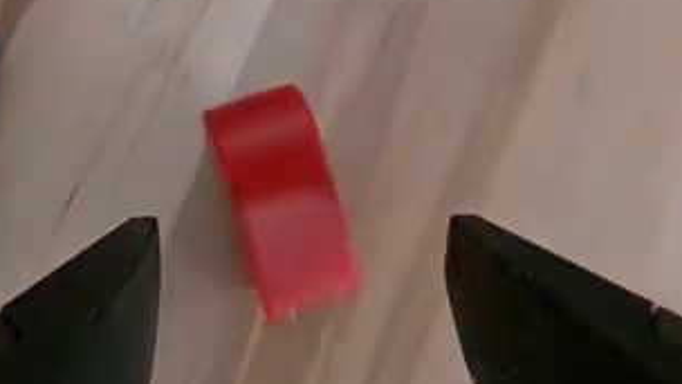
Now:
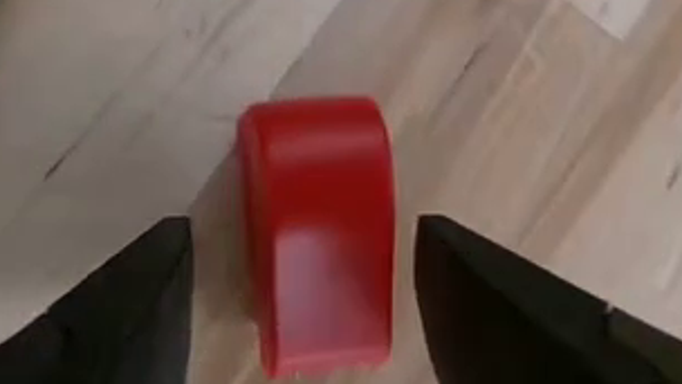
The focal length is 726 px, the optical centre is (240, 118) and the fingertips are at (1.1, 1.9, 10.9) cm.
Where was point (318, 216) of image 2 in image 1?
[273, 189]
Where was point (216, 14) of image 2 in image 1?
[170, 48]
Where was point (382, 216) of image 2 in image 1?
[324, 175]
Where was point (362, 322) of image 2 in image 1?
[330, 263]
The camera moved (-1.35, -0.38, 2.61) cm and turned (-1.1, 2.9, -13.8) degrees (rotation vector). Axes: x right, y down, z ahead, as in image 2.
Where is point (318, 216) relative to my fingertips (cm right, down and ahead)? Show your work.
Match in image 1: (273, 189)
Lens distortion: small
With the camera's turn undone = (273, 189) rotated by (1.1, -2.9, 13.8) degrees = (220, 176)
Parallax in x = 220 − 318 = -98 px
Pixels from centre = 220 − 240 = -20 px
Depth = (focal length × move right − pixels from centre × move ahead) / parallax = (726 × (-1.35) − (-20) × 2.61) / (-98) = (-980.1 − (-52.2)) / (-98) = -927.9 / (-98) = 9.5 cm
Right of the camera = (x − centre x) × depth / focal length = (318 − 240) × 9.5 / 726 = 1.0 cm
Down from the camera = (y − centre y) × depth / focal length = (216 − 118) × 9.5 / 726 = 1.3 cm
Offset = (right, down, depth) − fingertips = (1.0, 1.3, 9.5) − (1.1, 1.9, 10.9) = (-0.1, -0.6, -1.4) cm
Would closing now pinch that exact spot? maybe
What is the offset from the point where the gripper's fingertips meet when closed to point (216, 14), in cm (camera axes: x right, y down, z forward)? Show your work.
Match in image 1: (170, 48)
Lens distortion: small
With the camera's turn undone = (170, 48) rotated by (1.1, -2.9, 13.8) degrees = (153, 14)
Parallax in x = 153 − 216 = -63 px
Pixels from centre = 153 − 240 = -87 px
Depth = (focal length × move right − pixels from centre × move ahead) / parallax = (726 × (-1.35) − (-87) × 2.61) / (-63) = (-980.1 − (-227.07)) / (-63) = -753.03 / (-63) = 12.0 cm
Right of the camera = (x − centre x) × depth / focal length = (216 − 240) × 12.0 / 726 = -0.4 cm
Down from the camera = (y − centre y) × depth / focal length = (14 − 118) × 12.0 / 726 = -1.7 cm
Offset = (right, down, depth) − fingertips = (-0.4, -1.7, 12.0) − (1.1, 1.9, 10.9) = (-1.5, -3.6, 1.1) cm
Would closing now pinch that exact spot? no
